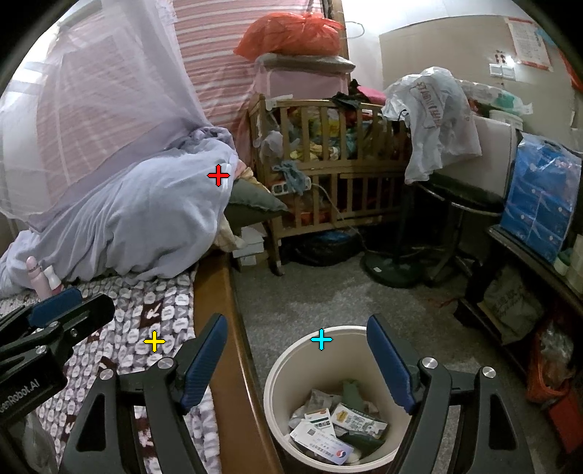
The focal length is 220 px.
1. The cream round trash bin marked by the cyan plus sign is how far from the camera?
39.0 cm
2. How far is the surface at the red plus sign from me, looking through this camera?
40.1 cm
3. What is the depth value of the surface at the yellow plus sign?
27.9 cm
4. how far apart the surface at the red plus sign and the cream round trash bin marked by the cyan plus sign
36.8 cm
